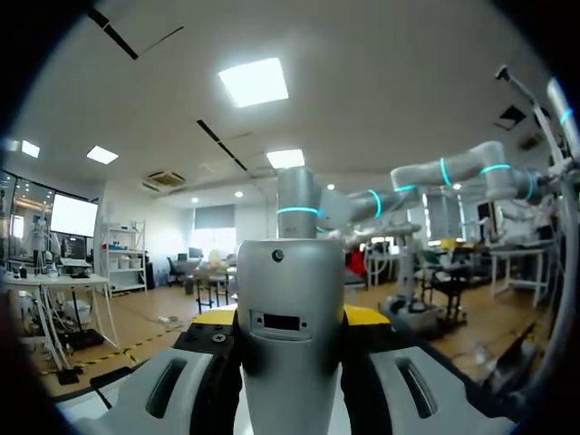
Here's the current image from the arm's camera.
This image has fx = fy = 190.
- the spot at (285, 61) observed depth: 4 feet.
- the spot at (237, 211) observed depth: 17 feet.
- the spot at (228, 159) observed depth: 10 feet.
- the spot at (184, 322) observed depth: 7 feet.
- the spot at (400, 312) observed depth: 5 feet.
